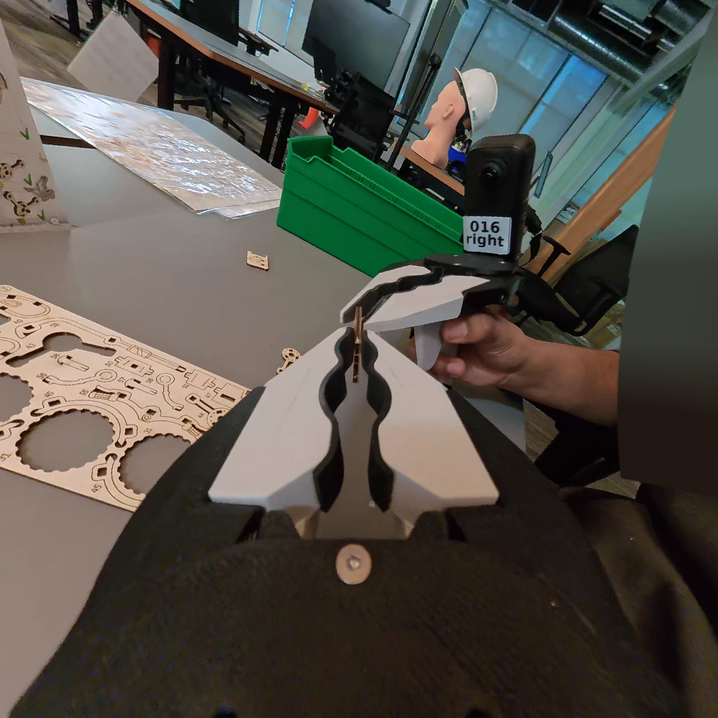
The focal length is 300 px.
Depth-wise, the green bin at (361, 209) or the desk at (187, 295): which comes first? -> desk
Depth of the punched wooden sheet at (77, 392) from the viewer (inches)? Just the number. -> 6.3
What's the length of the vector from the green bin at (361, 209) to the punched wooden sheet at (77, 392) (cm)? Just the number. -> 33.7
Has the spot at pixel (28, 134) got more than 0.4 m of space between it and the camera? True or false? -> False.
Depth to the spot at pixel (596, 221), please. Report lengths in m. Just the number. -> 2.160
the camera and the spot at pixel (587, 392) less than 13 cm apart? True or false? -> False.
